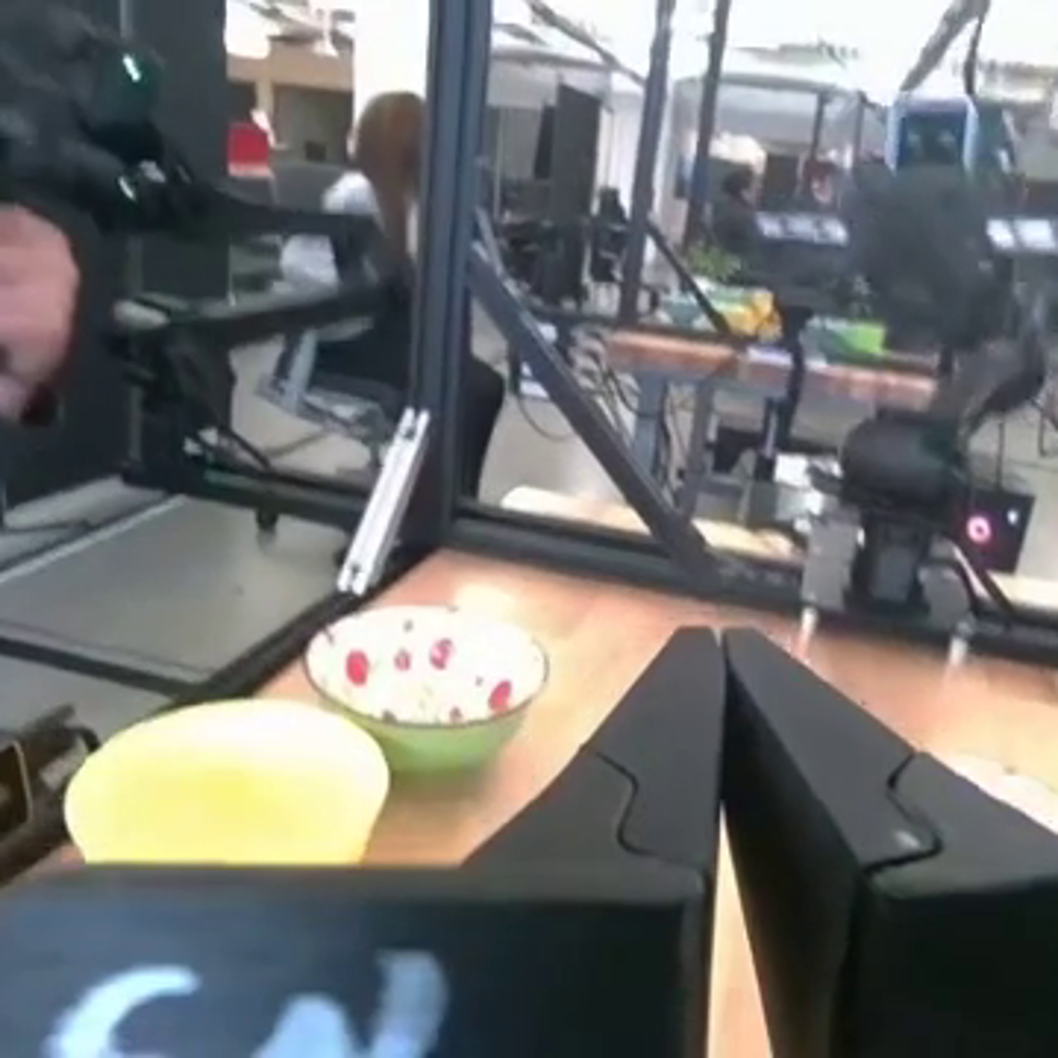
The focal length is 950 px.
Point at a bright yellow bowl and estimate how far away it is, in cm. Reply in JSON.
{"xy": [245, 783], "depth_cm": 42.6}
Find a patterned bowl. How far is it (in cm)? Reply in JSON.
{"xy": [427, 671], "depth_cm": 53.5}
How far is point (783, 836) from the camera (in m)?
0.074
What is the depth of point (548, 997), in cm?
3.5
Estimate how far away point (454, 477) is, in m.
0.761
